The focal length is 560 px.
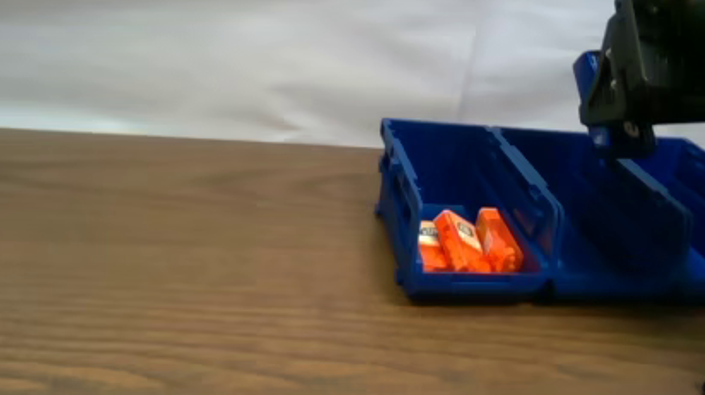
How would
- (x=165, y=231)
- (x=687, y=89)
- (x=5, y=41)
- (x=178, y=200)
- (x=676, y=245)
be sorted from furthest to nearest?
(x=5, y=41) > (x=178, y=200) > (x=165, y=231) > (x=676, y=245) > (x=687, y=89)

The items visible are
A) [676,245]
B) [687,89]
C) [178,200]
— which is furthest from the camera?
[178,200]

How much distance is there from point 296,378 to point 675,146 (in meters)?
0.407

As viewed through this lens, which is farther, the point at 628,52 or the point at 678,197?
the point at 678,197

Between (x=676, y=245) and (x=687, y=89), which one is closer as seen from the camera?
(x=687, y=89)

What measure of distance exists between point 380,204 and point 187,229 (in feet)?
0.531

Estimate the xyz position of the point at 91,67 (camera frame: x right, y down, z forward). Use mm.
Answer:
(-265, -131, 572)

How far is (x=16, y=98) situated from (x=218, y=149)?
8.33 inches

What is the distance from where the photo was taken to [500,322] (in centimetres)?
38.1

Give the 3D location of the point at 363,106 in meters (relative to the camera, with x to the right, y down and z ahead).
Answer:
(0.012, -0.098, 0.615)

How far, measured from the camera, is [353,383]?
318 mm

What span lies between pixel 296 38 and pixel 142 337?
1.169 feet

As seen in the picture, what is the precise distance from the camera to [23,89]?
22.56 inches

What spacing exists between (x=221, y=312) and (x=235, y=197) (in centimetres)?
15.9

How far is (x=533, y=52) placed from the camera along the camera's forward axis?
0.608 m

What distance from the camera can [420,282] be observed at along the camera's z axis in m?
0.372

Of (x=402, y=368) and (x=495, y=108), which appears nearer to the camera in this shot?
(x=402, y=368)

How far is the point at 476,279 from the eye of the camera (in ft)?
1.226

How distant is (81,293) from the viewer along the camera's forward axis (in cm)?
36.1

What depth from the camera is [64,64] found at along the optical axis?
1.862 ft

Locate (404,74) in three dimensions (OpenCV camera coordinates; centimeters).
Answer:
(5.6, -13.1, 60.4)

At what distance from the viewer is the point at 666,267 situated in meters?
0.392

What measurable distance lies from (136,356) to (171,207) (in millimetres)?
177
